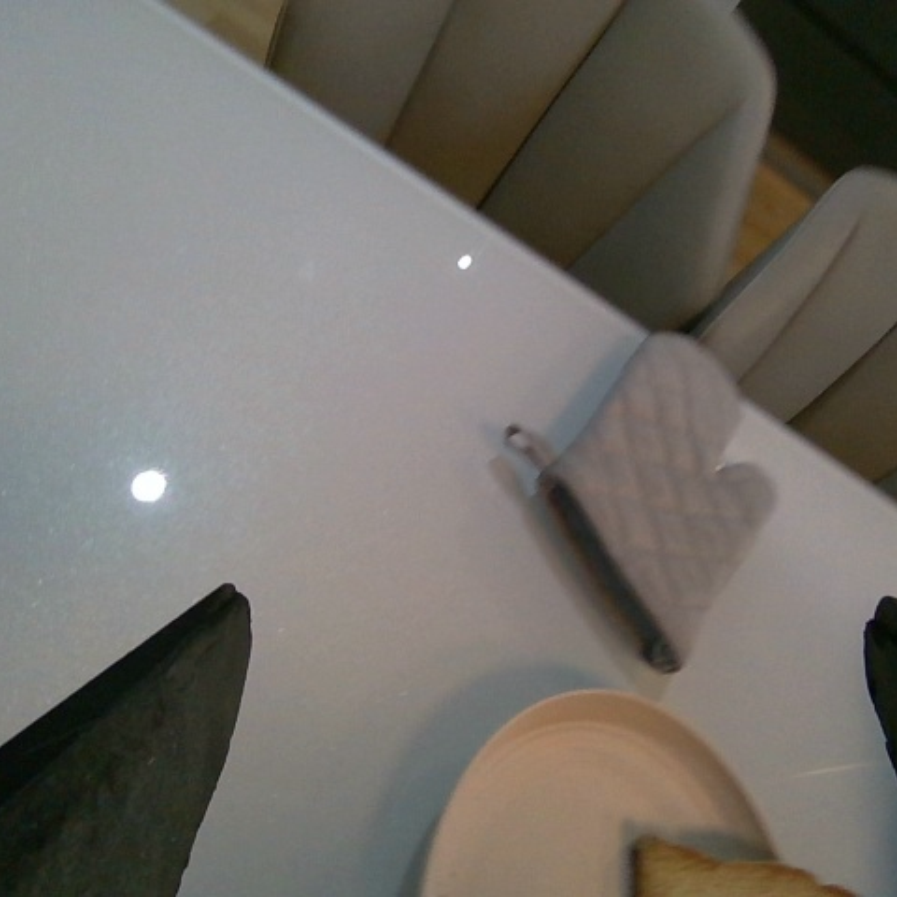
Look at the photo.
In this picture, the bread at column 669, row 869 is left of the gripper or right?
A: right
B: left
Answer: A
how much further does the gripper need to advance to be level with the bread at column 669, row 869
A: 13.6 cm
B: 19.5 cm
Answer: A
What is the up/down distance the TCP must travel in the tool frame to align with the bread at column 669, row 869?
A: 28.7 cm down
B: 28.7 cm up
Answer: A
